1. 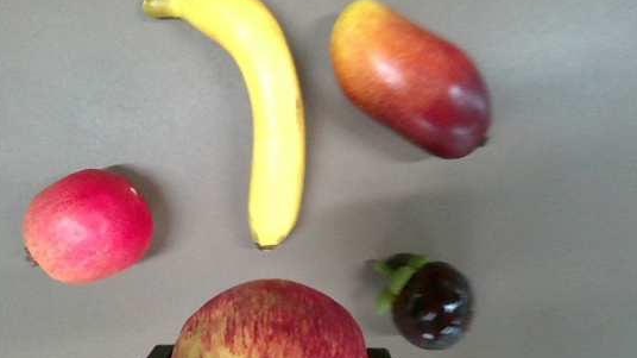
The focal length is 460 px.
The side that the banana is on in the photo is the left.
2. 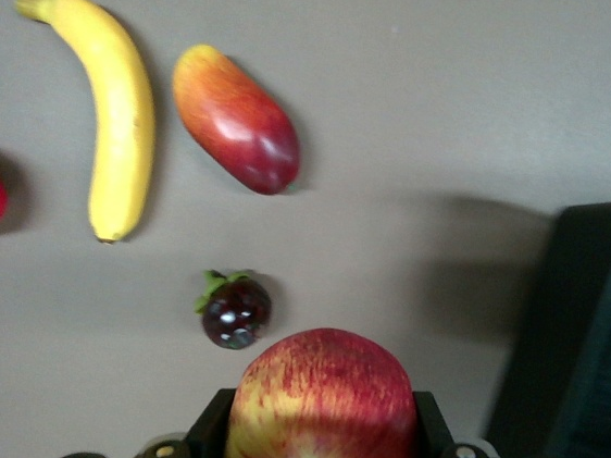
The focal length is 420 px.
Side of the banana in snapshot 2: left.
